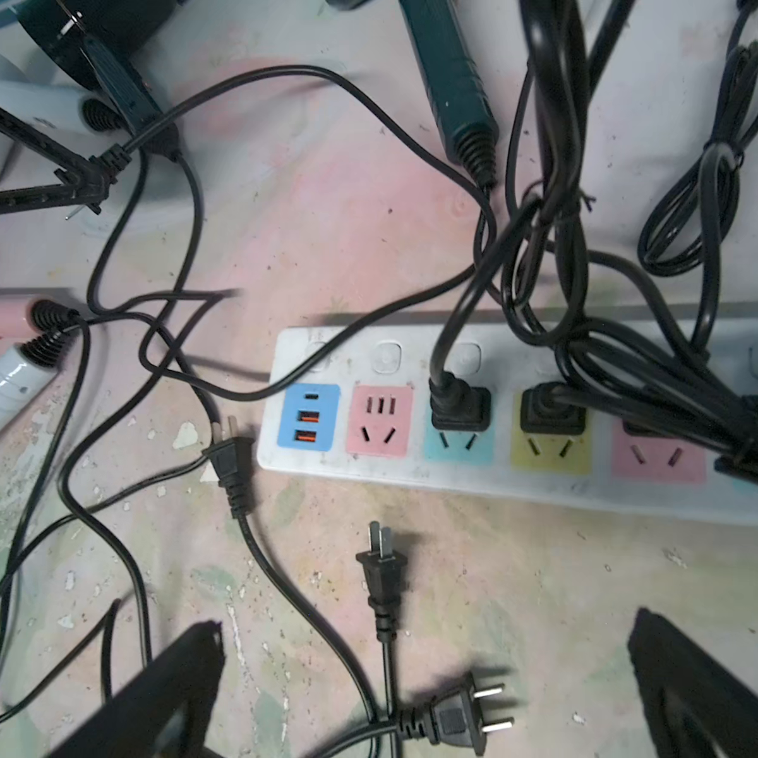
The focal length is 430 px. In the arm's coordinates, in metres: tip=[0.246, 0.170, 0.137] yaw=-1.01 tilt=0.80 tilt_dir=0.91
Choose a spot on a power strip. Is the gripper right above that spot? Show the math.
Power strip: at (623, 488)
Where the gripper would land: (503, 575)
Error right in the image ≈ 0.055 m
Error up in the image ≈ 0.036 m
Image right, in the arm's axes = (cos(yaw), sin(yaw)) = (cos(-1.01), sin(-1.01)) = (0.532, -0.847)
Image up, in the arm's axes = (-sin(yaw), cos(yaw)) = (0.847, 0.532)
Move = error right * image right + error up * image up = 0.055 * (0.532, -0.847) + 0.036 * (0.847, 0.532) = (0.060, -0.027) m
Target = tip + move = (0.246, 0.170) + (0.060, -0.027) = (0.306, 0.143) m
Length of the move = sqrt(0.060^2 + (-0.027)^2) = 0.066 m
Lined up (within 0.02 m)? 0.066 >= 0.02, so no
